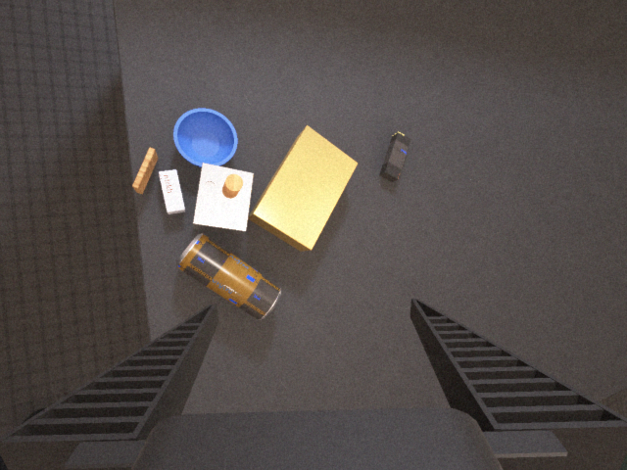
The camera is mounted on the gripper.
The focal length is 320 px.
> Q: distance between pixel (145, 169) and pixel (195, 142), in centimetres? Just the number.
8.6
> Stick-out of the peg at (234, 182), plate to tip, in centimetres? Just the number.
4.3
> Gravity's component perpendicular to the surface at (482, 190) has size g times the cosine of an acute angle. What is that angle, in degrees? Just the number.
0
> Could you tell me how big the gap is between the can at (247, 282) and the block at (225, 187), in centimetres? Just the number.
0.7
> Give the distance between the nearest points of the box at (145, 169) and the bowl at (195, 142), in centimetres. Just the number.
2.5
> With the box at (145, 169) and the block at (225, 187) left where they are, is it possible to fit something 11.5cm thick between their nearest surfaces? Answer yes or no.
no
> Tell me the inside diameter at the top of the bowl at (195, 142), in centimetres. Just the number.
7.2
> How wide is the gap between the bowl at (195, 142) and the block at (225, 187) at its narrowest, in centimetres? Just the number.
0.5
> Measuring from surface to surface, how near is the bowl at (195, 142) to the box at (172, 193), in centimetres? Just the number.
1.8
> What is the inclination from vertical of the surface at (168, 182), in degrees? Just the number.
90
